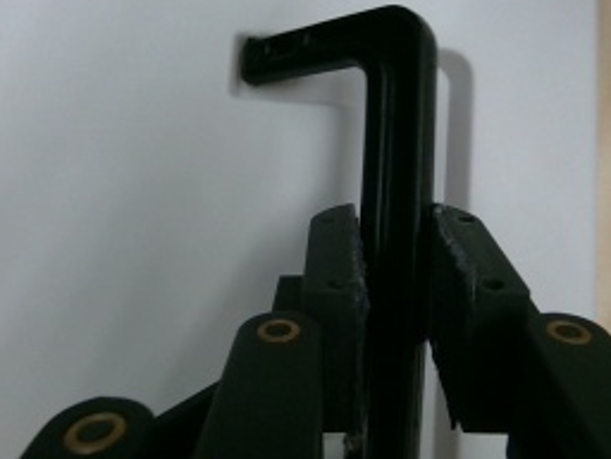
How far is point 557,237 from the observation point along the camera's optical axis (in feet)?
0.48

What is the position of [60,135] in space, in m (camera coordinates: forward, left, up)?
(0.139, 0.063, 0.025)

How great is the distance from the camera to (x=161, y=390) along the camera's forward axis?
13.9cm

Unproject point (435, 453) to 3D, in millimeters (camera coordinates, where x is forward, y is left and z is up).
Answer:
(136, -34, -59)

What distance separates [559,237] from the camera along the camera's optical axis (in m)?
0.14

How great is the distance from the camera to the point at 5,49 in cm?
13.9

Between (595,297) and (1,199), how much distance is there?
16.5cm

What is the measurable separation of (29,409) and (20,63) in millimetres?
91

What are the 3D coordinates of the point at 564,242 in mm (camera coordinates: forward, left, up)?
(145, -75, -4)

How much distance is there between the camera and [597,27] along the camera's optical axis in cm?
14.9

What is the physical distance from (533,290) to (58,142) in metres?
0.14

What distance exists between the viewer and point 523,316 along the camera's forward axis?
0.07 meters

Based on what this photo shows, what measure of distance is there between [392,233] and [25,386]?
0.366 feet

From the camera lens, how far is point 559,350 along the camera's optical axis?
6.5 centimetres

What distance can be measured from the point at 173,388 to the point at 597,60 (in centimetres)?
15.3

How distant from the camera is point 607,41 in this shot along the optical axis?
0.15 m

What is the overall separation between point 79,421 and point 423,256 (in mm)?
58

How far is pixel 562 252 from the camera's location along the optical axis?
0.14 m
